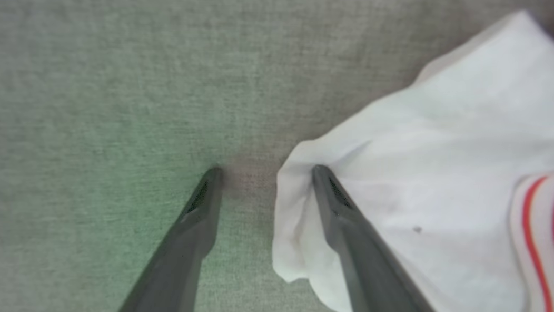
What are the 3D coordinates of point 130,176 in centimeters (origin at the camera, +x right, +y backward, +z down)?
(-4.9, -8.6, 0.7)

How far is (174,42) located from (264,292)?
0.107 metres

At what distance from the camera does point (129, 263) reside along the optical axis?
0.103 metres

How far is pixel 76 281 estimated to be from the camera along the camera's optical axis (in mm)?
106

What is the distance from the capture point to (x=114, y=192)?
8.8 centimetres

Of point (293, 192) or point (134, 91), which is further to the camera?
point (293, 192)

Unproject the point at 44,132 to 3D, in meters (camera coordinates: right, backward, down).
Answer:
(-0.074, -0.077, -0.007)

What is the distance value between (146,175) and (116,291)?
2.42 inches

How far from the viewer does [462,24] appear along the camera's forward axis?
0.074 meters

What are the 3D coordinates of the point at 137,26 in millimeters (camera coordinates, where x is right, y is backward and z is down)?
(-39, -68, -36)

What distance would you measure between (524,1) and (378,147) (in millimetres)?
62

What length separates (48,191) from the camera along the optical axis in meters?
0.086

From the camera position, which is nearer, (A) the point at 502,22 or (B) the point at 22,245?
(A) the point at 502,22

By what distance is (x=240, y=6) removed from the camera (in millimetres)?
68

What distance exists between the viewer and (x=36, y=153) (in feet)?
0.262

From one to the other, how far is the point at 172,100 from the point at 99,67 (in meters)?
0.023

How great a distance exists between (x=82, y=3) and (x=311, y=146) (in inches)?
3.13

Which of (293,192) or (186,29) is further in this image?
(293,192)

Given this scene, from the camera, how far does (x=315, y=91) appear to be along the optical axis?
0.079 meters

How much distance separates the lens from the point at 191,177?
0.290 ft

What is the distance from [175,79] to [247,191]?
44 millimetres
